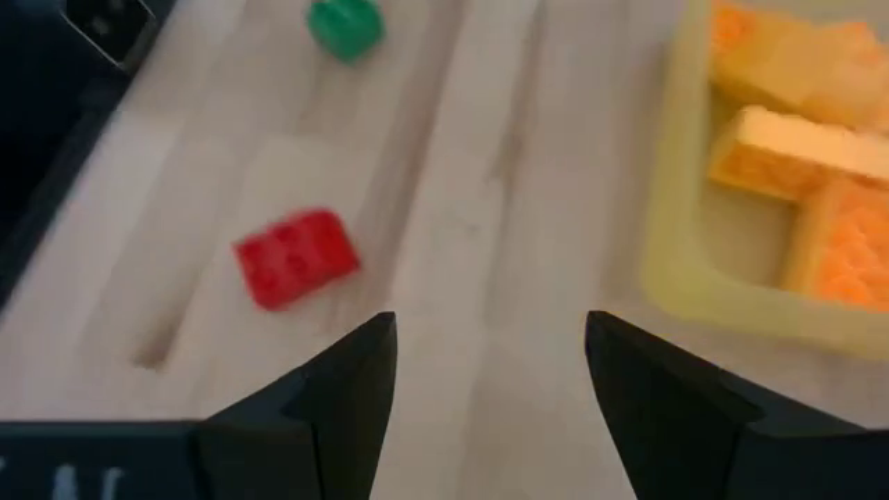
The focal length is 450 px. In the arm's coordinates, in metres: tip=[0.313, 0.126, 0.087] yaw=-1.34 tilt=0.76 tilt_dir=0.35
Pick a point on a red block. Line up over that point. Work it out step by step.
Red block: at (295, 256)
Going straight down, the gripper lands at: (494, 375)
Gap right in the image ≈ -0.083 m
Gap up in the image ≈ 0.048 m
Image right, in the arm's axes = (cos(yaw), sin(yaw)) = (cos(-1.34), sin(-1.34)) = (0.229, -0.973)
Image up, in the arm's axes = (-sin(yaw), cos(yaw)) = (0.973, 0.229)
Move = gap right · image right + gap up · image up = -0.083 · (0.229, -0.973) + 0.048 · (0.973, 0.229) = (0.028, 0.092) m
New position = tip + move = (0.313, 0.126) + (0.028, 0.092) = (0.341, 0.218) m
Length of the move = √(0.028² + 0.092²) = 0.096 m
Lined up before moving (within 0.02 m)? 0.096 ≥ 0.02, so no
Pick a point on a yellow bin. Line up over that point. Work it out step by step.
Yellow bin: at (720, 229)
Going straight down, the gripper lands at: (494, 375)
Gap right in the image ≈ 0.107 m
Gap up in the image ≈ 0.064 m
Image right, in the arm's axes = (cos(yaw), sin(yaw)) = (cos(-1.34), sin(-1.34)) = (0.229, -0.973)
Image up, in the arm's axes = (-sin(yaw), cos(yaw)) = (0.973, 0.229)
Move = gap right · image right + gap up · image up = 0.107 · (0.229, -0.973) + 0.064 · (0.973, 0.229) = (0.087, -0.089) m
New position = tip + move = (0.313, 0.126) + (0.087, -0.089) = (0.400, 0.037) m
Length of the move = √(0.087² + (-0.089)²) = 0.124 m
Lined up before moving (within 0.02 m)? 0.124 ≥ 0.02, so no
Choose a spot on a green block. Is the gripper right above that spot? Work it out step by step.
Green block: at (347, 28)
Going straight down, the gripper lands at: (494, 375)
Gap right in the image ≈ -0.070 m
Gap up in the image ≈ 0.179 m
Image right, in the arm's axes = (cos(yaw), sin(yaw)) = (cos(-1.34), sin(-1.34)) = (0.229, -0.973)
Image up, in the arm's axes = (-sin(yaw), cos(yaw)) = (0.973, 0.229)
Move = gap right · image right + gap up · image up = -0.070 · (0.229, -0.973) + 0.179 · (0.973, 0.229) = (0.158, 0.109) m
New position = tip + move = (0.313, 0.126) + (0.158, 0.109) = (0.471, 0.235) m
Length of the move = √(0.158² + 0.109²) = 0.192 m
Lined up (within 0.02 m)? 0.192 ≥ 0.02, so no
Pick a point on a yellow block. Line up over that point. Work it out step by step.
Yellow block: at (779, 153)
Going straight down, the gripper lands at: (494, 375)
Gap right in the image ≈ 0.121 m
Gap up in the image ≈ 0.082 m
Image right, in the arm's axes = (cos(yaw), sin(yaw)) = (cos(-1.34), sin(-1.34)) = (0.229, -0.973)
Image up, in the arm's axes = (-sin(yaw), cos(yaw)) = (0.973, 0.229)
Move = gap right · image right + gap up · image up = 0.121 · (0.229, -0.973) + 0.082 · (0.973, 0.229) = (0.107, -0.099) m
New position = tip + move = (0.313, 0.126) + (0.107, -0.099) = (0.420, 0.027) m
Length of the move = √(0.107² + (-0.099)²) = 0.146 m
Lined up before moving (within 0.02 m)? 0.146 ≥ 0.02, so no
